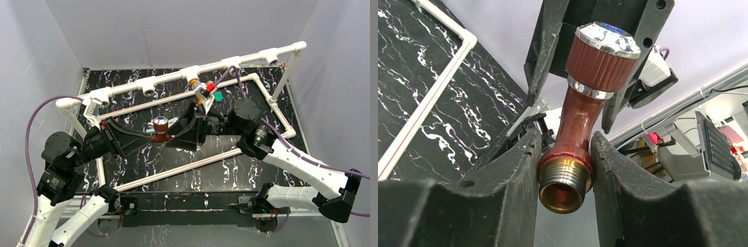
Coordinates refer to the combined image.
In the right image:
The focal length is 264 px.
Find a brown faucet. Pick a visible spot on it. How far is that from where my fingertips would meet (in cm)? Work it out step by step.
Where the fingertips would meet: pixel (566, 135), depth ≈ 14.9 cm
Brown faucet: pixel (584, 107), depth ≈ 14.3 cm
Ahead = object depth − fingertip depth = 14.3 − 14.9 = -0.6 cm
Right of the fingertips ≈ 1.0 cm
Down from the fingertips ≈ -1.6 cm
Distance = √(ahead² + right² + down²) = √((-0.6)² + 1.0² + (-1.6)²) = 2.0 cm
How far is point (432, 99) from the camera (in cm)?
56.6
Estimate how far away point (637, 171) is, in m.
0.09
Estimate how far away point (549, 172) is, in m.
0.13
